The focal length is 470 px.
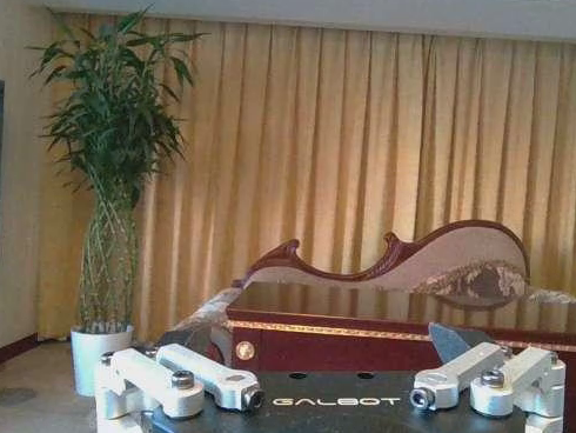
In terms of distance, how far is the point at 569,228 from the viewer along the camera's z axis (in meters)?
3.169

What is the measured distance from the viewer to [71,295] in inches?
130.00

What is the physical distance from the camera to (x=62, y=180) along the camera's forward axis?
128.16 inches

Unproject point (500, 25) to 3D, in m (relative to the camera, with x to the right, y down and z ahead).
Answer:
(1.332, -1.199, 2.879)

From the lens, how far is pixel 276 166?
3245 mm

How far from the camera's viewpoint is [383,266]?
8.792 feet

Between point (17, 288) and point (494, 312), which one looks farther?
point (17, 288)

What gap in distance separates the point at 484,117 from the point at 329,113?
108.7cm

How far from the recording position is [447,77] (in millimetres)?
3223

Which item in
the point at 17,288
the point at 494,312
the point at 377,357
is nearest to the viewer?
the point at 377,357

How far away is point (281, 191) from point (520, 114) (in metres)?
1.753

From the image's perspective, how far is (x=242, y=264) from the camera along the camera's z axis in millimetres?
3249

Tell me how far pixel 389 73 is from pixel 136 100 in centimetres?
170.4

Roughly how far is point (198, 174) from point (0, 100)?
1.236 m

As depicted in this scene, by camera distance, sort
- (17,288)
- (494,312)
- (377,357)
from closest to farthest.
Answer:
(377,357)
(494,312)
(17,288)

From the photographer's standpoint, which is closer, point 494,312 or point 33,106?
point 494,312

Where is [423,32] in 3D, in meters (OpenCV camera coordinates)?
(0.925, -1.253, 3.144)

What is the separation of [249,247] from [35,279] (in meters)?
1.511

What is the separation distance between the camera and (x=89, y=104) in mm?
2464

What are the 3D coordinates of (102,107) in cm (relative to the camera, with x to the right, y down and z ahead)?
(-96.4, -56.7, 243.7)

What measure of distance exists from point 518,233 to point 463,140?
0.750 m

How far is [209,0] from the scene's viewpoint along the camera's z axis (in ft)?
9.269

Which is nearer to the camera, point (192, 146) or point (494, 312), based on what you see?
point (494, 312)
